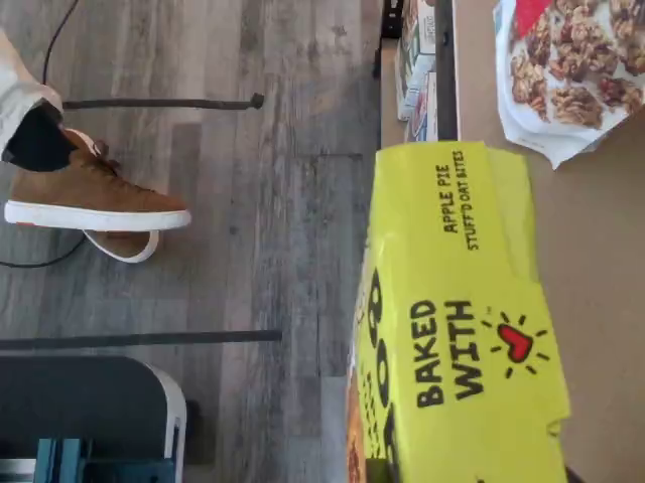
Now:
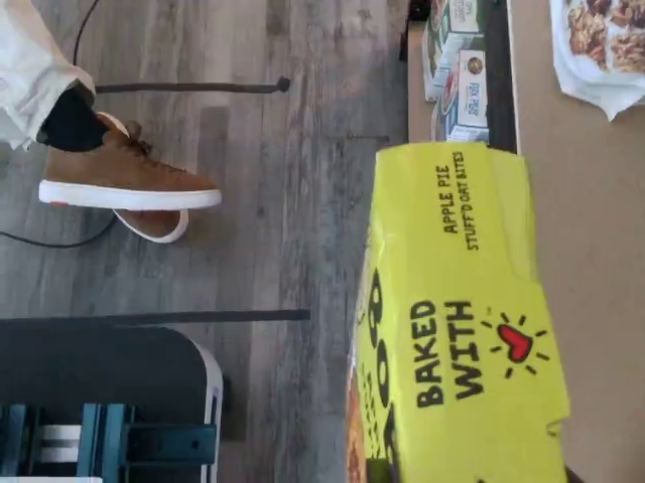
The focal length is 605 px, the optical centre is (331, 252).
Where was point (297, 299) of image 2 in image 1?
[269, 319]
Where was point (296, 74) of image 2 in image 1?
[270, 91]
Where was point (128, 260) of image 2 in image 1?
[97, 279]
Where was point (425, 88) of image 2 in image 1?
[398, 106]
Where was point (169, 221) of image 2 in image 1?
[138, 242]
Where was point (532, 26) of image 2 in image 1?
[478, 70]
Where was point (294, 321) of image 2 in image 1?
[266, 342]
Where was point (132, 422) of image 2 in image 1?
[88, 457]
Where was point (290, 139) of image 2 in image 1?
[263, 156]
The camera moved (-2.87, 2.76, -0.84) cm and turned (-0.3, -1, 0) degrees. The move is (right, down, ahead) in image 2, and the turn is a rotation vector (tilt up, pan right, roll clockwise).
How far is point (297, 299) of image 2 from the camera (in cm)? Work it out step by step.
Match in image 1: (269, 319)
Lens distortion: small
Without the rotation = (269, 319) rotated by (0.3, 1, 0) degrees = (280, 316)
Disparity in x = 280 - 297 = -17 px
Pixels from centre = 280 - 331 = -51 px
Depth = (focal length * move right - pixels from centre * move ahead) / disparity = (605 * (-2.87) - (-51) * (-0.84)) / (-17) = (-1736.35 - 42.84) / (-17) = -1779.19 / (-17) = 104.7 cm
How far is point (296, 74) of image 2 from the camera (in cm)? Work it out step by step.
Match in image 1: (270, 91)
Lens distortion: small
Without the rotation = (270, 91) rotated by (0.3, 1, 0) degrees = (281, 88)
Disparity in x = 281 - 296 = -15 px
Pixels from centre = 281 - 331 = -50 px
Depth = (focal length * move right - pixels from centre * move ahead) / disparity = (605 * (-2.87) - (-50) * (-0.84)) / (-15) = (-1736.35 - 42) / (-15) = -1778.35 / (-15) = 118.6 cm
